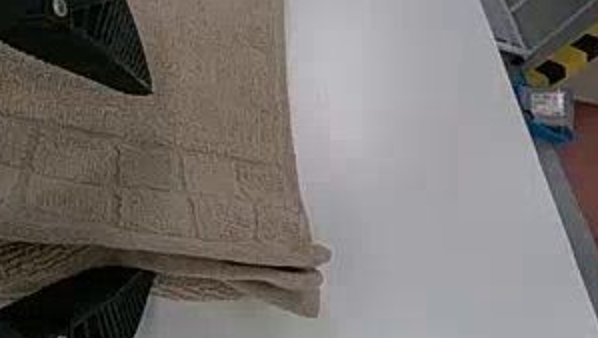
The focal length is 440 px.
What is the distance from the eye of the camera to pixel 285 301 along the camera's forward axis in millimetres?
209

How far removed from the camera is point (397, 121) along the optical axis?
0.313 metres

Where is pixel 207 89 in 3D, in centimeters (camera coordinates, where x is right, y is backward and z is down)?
(-5.1, -24.6, -4.5)

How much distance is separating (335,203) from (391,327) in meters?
0.076

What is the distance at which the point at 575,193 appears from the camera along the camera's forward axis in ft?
6.314

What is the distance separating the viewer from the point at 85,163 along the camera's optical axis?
199 mm

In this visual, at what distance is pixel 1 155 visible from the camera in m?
0.185

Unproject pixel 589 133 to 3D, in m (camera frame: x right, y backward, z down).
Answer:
(1.540, -2.241, -0.191)

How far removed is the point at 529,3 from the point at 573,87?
0.487m

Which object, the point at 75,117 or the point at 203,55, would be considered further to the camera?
the point at 203,55

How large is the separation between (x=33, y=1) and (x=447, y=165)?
27.0 centimetres

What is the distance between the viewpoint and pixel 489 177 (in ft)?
1.078

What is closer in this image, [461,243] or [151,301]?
[151,301]

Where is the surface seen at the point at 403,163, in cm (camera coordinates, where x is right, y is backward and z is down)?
(7.1, -29.6, -0.4)

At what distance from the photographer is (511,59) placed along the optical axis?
2.133 meters

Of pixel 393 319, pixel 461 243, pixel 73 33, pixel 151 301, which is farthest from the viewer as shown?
pixel 461 243

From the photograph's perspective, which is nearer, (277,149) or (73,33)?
(73,33)

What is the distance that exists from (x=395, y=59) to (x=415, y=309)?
19.4 centimetres

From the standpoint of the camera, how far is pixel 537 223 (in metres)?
0.329

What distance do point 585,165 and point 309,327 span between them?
232.6cm

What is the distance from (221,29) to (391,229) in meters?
0.162

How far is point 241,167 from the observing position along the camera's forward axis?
235 mm

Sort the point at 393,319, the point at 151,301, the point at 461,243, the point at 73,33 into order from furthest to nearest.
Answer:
the point at 461,243 > the point at 393,319 > the point at 151,301 > the point at 73,33
